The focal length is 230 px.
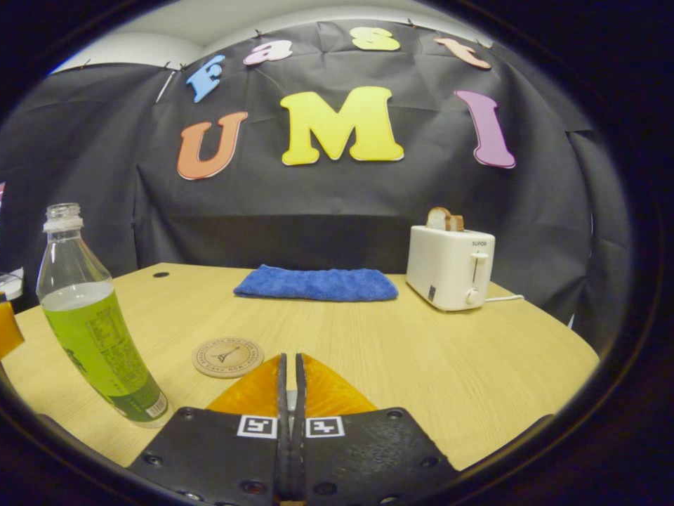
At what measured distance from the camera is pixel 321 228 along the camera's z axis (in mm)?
617

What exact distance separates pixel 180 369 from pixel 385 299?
397 mm

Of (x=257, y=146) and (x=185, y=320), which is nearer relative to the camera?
(x=185, y=320)

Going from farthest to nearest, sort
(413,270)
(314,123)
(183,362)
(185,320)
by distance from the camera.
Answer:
(314,123), (413,270), (185,320), (183,362)

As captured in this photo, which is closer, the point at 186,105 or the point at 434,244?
the point at 434,244

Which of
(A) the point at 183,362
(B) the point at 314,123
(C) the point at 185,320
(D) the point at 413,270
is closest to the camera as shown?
(A) the point at 183,362

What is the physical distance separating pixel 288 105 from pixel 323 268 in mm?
619

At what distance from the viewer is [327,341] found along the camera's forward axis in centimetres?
29.3

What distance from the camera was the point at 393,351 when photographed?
0.889ft

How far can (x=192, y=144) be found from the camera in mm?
643

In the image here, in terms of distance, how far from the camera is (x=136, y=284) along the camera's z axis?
0.424 m

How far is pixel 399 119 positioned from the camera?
0.526 m

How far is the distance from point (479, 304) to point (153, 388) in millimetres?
508

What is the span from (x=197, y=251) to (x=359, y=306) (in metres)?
0.617

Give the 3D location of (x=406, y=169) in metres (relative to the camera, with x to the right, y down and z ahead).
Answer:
(0.199, -0.255, 0.552)

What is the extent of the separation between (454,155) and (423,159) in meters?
0.098

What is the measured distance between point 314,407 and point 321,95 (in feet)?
2.676

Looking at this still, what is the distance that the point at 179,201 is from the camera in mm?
657

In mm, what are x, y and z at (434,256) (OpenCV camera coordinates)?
(198, 7, 423)

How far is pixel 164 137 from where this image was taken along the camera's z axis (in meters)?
0.650

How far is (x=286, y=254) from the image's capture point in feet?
2.126

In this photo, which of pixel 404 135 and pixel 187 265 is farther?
pixel 187 265

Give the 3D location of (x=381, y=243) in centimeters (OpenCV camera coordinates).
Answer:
(12.3, -3.0, 60.6)
